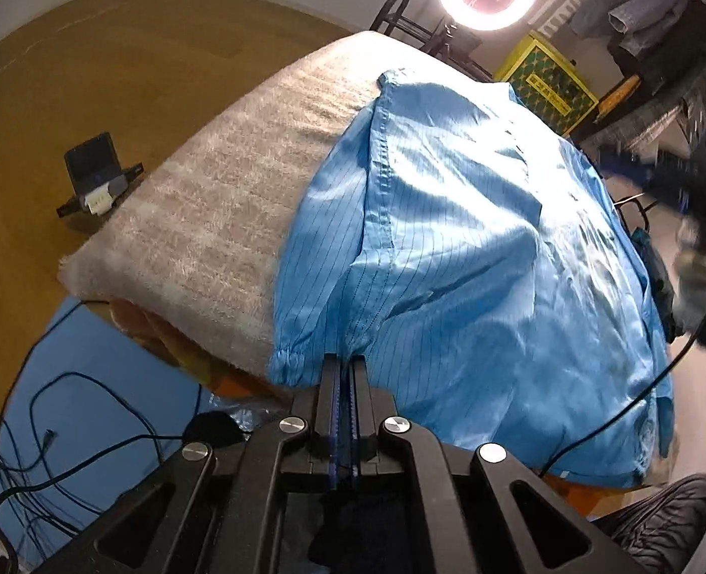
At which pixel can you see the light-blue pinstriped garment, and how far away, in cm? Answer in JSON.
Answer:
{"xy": [466, 249], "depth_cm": 17.3}

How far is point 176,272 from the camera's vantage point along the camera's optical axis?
6.15 inches

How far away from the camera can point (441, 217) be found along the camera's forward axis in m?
0.19

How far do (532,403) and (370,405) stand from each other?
0.535 ft

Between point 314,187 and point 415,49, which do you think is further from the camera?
point 415,49

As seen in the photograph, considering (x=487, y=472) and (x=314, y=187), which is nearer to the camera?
(x=487, y=472)

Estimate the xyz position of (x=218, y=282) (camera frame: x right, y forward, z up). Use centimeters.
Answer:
(-7.5, 16.3, 0.2)

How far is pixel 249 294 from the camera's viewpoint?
0.17 meters

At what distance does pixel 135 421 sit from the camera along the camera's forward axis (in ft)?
1.05

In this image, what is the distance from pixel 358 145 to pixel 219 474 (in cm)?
22.6

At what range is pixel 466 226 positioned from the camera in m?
0.20

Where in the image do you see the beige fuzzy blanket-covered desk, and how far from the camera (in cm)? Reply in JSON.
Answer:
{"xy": [199, 209], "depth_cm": 17.9}

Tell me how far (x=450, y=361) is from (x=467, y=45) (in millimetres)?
1172

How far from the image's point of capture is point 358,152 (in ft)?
0.71

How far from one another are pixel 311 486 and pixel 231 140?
237 millimetres

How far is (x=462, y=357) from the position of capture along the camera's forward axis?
168mm

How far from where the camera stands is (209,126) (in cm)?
21.4

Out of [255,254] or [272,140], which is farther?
[272,140]

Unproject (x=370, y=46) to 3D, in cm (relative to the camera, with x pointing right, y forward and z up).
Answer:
(3.3, 40.7, 40.6)
